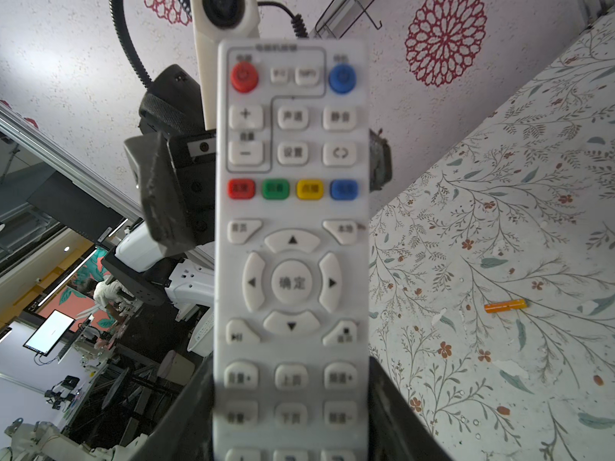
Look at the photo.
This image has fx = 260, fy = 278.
Along the camera's viewing axis, the spot at <461, 225> is forty-six centimetres out.
From the viewpoint of this photo, the spot at <17, 119> is fifty-five centimetres away.
Ranking the spot at <491, 105> and the spot at <594, 92> by depth, the farther comes out as the spot at <491, 105>.
Relative to the camera, the spot at <206, 192> sits at a depth of seventeen centimetres.
From the lens, the spot at <92, 143> is about fifty-nine centimetres away.
